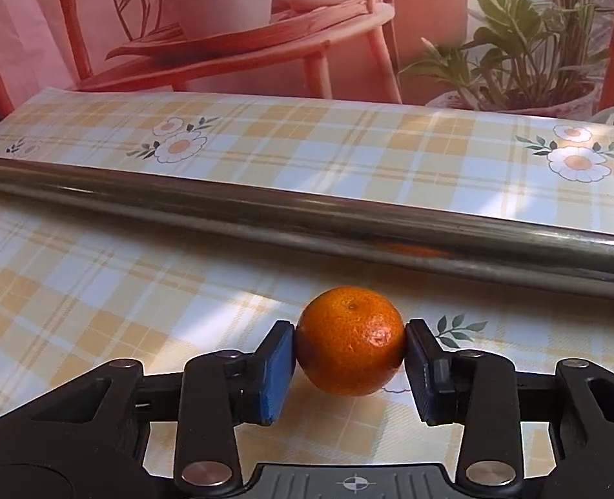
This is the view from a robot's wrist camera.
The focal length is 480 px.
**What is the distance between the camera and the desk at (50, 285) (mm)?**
256 mm

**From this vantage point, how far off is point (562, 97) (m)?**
0.693 m

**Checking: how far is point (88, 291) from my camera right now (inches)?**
9.8 in

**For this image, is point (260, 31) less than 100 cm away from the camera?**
yes

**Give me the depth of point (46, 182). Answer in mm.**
297 mm

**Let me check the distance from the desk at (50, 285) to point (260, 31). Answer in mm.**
425 mm

